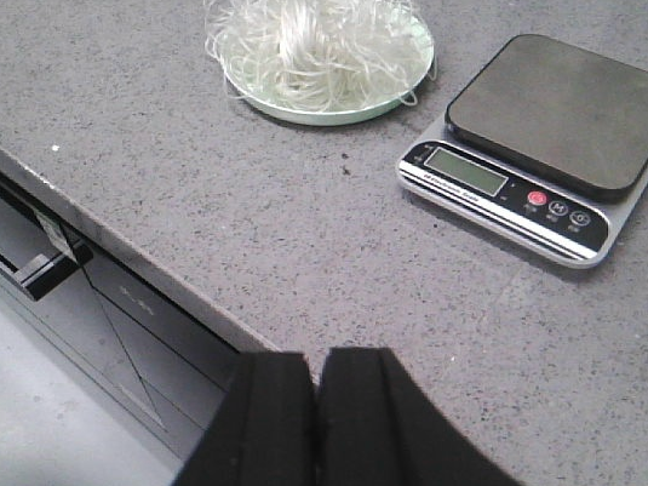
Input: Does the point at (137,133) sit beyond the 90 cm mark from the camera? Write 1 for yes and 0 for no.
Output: 0
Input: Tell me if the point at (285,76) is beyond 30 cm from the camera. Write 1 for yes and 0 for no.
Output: 1
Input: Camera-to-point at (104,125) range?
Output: ~48.3 cm
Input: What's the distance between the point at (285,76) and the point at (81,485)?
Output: ~97.5 cm
